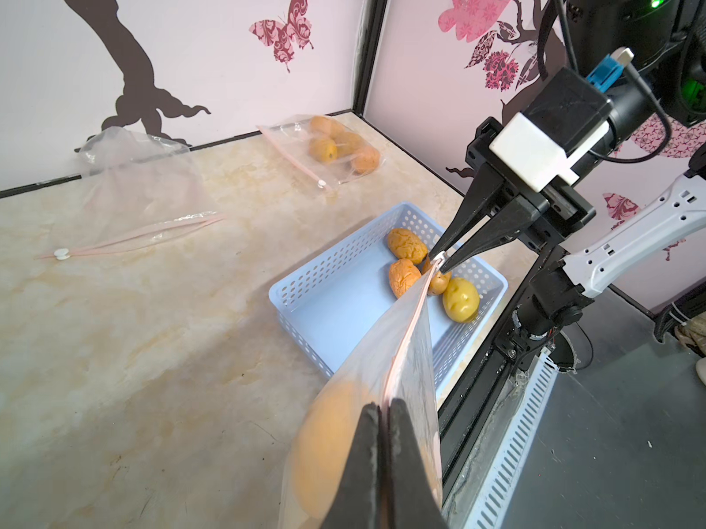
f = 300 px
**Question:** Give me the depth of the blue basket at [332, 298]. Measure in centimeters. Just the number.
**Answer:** 52.8

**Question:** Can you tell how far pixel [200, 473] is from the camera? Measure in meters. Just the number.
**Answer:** 0.363

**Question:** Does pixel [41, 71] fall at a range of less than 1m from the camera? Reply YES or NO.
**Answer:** YES.

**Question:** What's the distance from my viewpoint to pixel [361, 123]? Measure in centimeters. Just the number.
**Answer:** 92.9

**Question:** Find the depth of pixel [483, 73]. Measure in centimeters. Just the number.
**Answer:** 69.1

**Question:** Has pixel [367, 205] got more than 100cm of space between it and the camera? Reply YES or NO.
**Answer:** NO.

